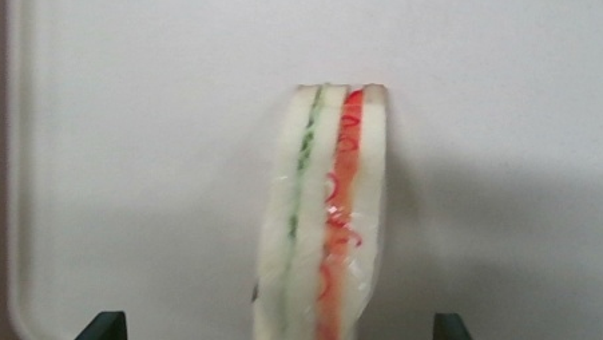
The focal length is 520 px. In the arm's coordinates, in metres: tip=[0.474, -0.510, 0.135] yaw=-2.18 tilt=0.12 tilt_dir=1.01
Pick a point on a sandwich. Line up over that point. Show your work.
Sandwich: pixel (321, 241)
Where the gripper would land: (306, 263)
Gap right in the picture ≈ 0.006 m
Gap up in the picture ≈ 0.009 m
Picture right, in the arm's axes = (cos(yaw), sin(yaw)) = (cos(-2.18), sin(-2.18)) = (-0.572, -0.820)
Picture up, in the arm's axes = (-sin(yaw), cos(yaw)) = (0.820, -0.572)
Move = gap right * picture right + gap up * picture up = 0.006 * (-0.572, -0.820) + 0.009 * (0.820, -0.572) = (0.004, -0.010) m
New position = tip + move = (0.474, -0.510) + (0.004, -0.010) = (0.478, -0.520) m
Length of the move = sqrt(0.004^2 + (-0.010)^2) = 0.011 m
Lined up to begin with (within 0.02 m)? 0.011 < 0.02, so yes
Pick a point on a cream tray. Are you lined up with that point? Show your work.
Cream tray: pixel (131, 94)
Where the gripper would land: (306, 263)
Gap right in the picture ≈ -0.108 m
Gap up in the picture ≈ 0.065 m
Picture right, in the arm's axes = (cos(yaw), sin(yaw)) = (cos(-2.18), sin(-2.18)) = (-0.572, -0.820)
Picture up, in the arm's axes = (-sin(yaw), cos(yaw)) = (0.820, -0.572)
Move = gap right * picture right + gap up * picture up = -0.108 * (-0.572, -0.820) + 0.065 * (0.820, -0.572) = (0.115, 0.051) m
New position = tip + move = (0.474, -0.510) + (0.115, 0.051) = (0.589, -0.459) m
Length of the move = sqrt(0.115^2 + 0.051^2) = 0.126 m
Lined up (within 0.02 m)? 0.126 >= 0.02, so no
